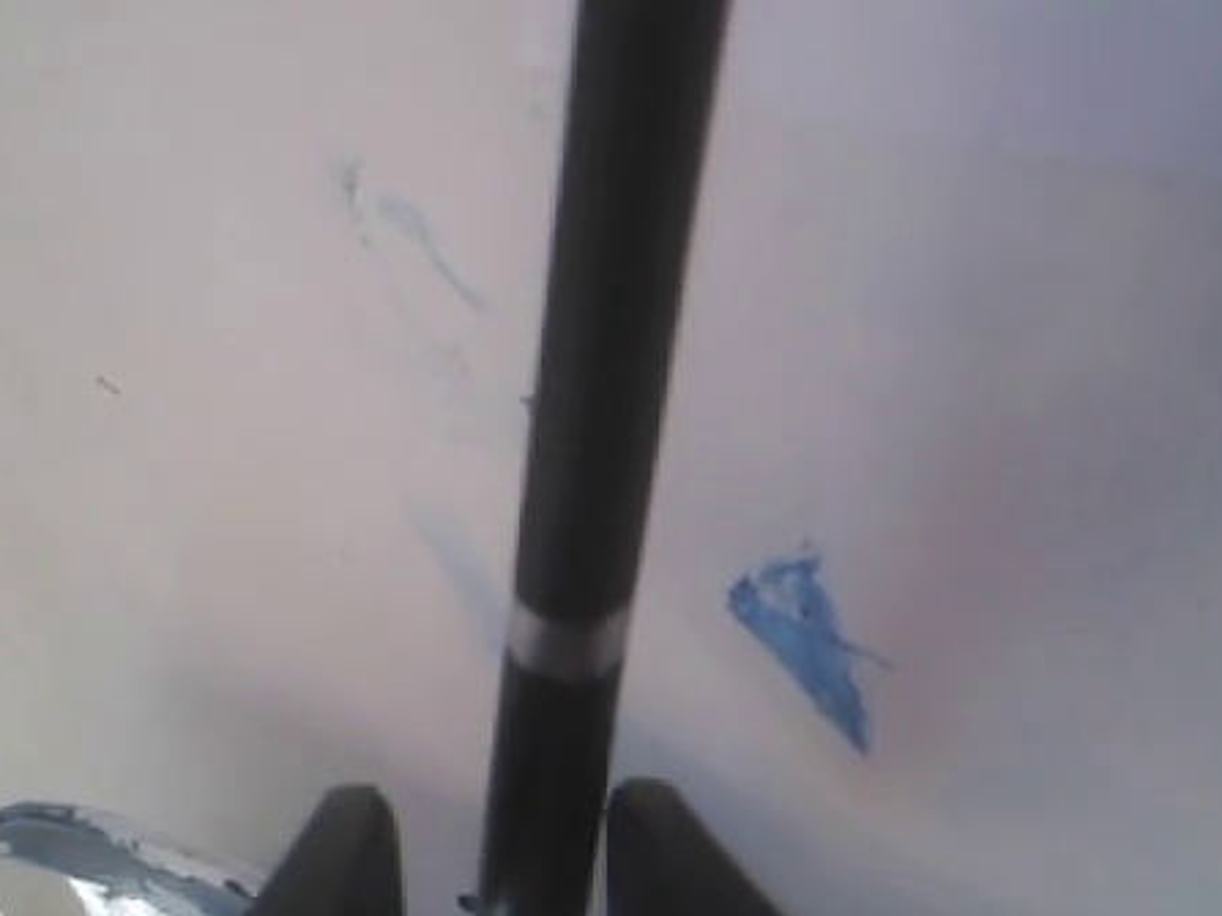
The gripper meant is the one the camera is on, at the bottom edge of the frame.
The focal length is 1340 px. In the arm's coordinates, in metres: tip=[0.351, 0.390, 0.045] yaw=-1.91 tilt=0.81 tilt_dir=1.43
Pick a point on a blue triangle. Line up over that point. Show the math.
Blue triangle: pixel (802, 641)
Where the gripper would land: (743, 731)
Gap right in the image ≈ 0.005 m
Gap up in the image ≈ 0.013 m
Image right, in the arm's axes = (cos(yaw), sin(yaw)) = (cos(-1.91), sin(-1.91)) = (-0.333, -0.943)
Image up, in the arm's axes = (-sin(yaw), cos(yaw)) = (0.943, -0.333)
Move = gap right * image right + gap up * image up = 0.005 * (-0.333, -0.943) + 0.013 * (0.943, -0.333) = (0.011, -0.009) m
New position = tip + move = (0.351, 0.390) + (0.011, -0.009) = (0.362, 0.381) m
Distance to move = sqrt(0.011^2 + (-0.009)^2) = 0.014 m
Lined up to begin with (within 0.02 m)? 0.014 < 0.02, so yes
